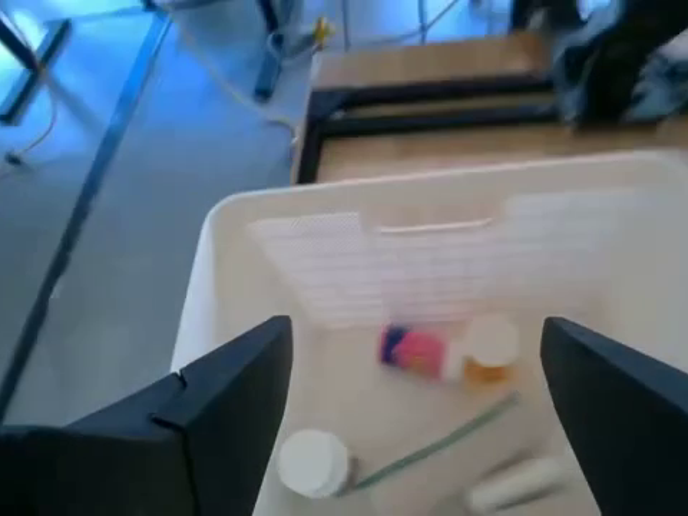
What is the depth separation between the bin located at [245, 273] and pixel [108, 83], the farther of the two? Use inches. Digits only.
77.0
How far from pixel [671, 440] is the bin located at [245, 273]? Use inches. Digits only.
11.6
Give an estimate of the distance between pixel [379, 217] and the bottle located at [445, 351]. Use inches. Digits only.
6.3
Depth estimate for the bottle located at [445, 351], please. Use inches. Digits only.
16.1
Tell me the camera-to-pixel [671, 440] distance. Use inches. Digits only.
2.5
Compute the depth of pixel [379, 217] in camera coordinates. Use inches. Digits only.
12.3
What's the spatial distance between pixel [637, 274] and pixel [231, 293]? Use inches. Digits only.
11.1
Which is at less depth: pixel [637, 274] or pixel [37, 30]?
pixel [637, 274]
